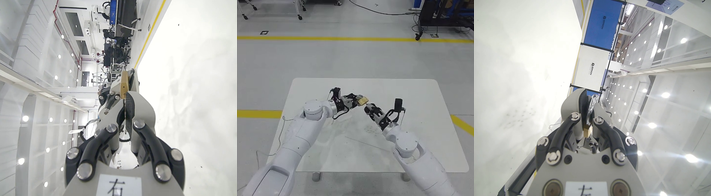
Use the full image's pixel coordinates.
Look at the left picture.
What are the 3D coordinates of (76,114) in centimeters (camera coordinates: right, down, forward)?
(-262.9, 96.5, 655.0)

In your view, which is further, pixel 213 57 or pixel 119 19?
pixel 119 19

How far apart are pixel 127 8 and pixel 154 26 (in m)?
1.03

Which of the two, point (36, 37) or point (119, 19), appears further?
point (36, 37)

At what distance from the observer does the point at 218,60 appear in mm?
176

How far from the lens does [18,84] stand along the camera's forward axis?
3.12m

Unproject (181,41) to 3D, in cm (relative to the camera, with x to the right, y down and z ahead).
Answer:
(16.5, -14.8, 27.2)

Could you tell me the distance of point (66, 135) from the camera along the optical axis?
5.79 meters

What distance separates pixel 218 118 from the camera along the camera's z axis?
0.589 ft

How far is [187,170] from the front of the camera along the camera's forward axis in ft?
0.84

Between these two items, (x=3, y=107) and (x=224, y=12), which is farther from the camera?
(x=3, y=107)

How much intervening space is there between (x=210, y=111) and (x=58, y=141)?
6.30 meters

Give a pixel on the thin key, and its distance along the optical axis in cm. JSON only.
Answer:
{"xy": [125, 112], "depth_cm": 11.4}

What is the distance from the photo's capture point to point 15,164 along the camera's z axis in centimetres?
288.8

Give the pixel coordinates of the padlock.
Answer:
[124, 84]

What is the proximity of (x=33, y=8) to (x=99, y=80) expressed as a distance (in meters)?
4.17

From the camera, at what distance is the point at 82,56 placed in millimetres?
6712

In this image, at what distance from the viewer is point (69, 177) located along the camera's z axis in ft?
0.21

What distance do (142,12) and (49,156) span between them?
20.772ft
